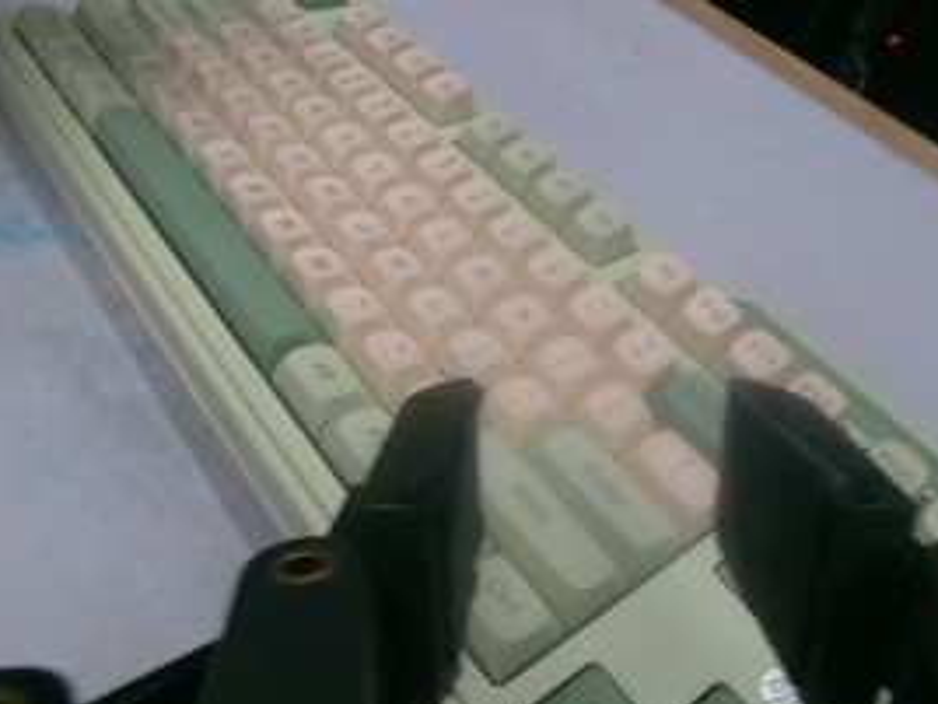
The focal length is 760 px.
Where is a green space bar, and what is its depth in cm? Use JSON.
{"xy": [271, 323], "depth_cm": 18.9}
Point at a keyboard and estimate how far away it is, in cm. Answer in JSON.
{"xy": [358, 243], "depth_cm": 21.5}
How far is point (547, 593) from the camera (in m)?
0.159
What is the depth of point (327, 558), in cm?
7.2
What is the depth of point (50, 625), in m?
0.157
